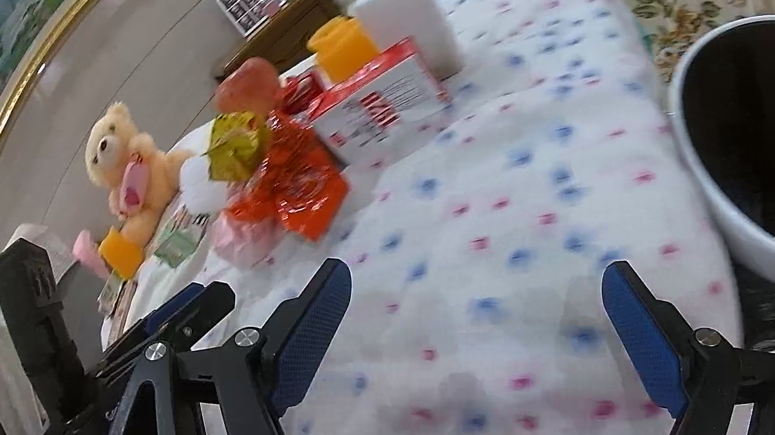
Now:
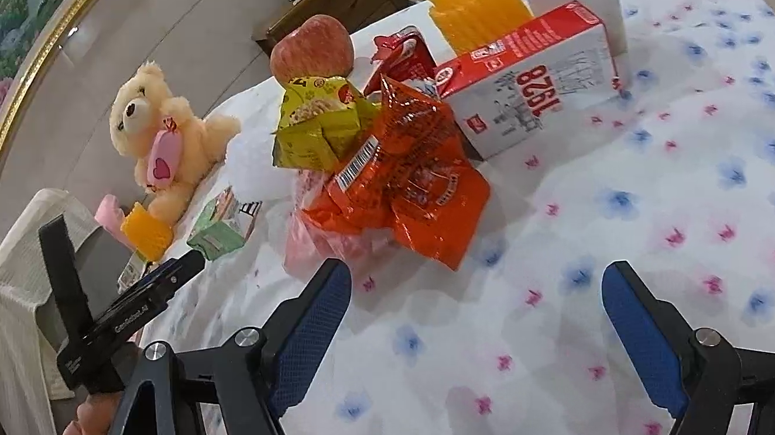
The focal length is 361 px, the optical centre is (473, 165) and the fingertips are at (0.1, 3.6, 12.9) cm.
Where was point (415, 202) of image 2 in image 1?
[293, 197]
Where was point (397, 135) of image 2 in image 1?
[277, 151]
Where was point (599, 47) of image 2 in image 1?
[418, 71]
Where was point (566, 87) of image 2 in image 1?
[402, 105]
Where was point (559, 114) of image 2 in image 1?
[401, 126]
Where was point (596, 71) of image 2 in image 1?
[423, 90]
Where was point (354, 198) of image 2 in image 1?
[254, 196]
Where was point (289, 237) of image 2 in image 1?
[216, 231]
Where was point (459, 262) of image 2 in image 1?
[323, 238]
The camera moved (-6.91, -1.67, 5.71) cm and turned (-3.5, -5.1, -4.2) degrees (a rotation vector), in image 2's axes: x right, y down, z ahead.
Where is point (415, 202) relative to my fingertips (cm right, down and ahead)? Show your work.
In image 1: (293, 197)
Lens distortion: too large to triangulate
Depth by eye ≈ 15.5 cm
Right of the camera = (x - centre x) × depth / focal length = (415 - 473) × 15.5 / 361 = -2.5 cm
Down from the camera = (y - centre y) × depth / focal length = (202 - 165) × 15.5 / 361 = 1.6 cm
From the fingertips = (right, down, depth) - fingertips = (-2.5, 1.6, 15.5) - (0.1, 3.6, 12.9) = (-2.6, -2.0, 2.6) cm
Between the fingers? no
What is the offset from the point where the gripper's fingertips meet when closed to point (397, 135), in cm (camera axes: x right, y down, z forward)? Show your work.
In image 1: (277, 151)
Lens distortion: too large to triangulate
Depth by eye ≈ 15.2 cm
Right of the camera = (x - centre x) × depth / focal length = (397 - 473) × 15.2 / 361 = -3.2 cm
Down from the camera = (y - centre y) × depth / focal length = (135 - 165) × 15.2 / 361 = -1.3 cm
From the fingertips = (right, down, depth) - fingertips = (-3.2, -1.3, 15.2) - (0.1, 3.6, 12.9) = (-3.3, -4.9, 2.3) cm
Between the fingers? no
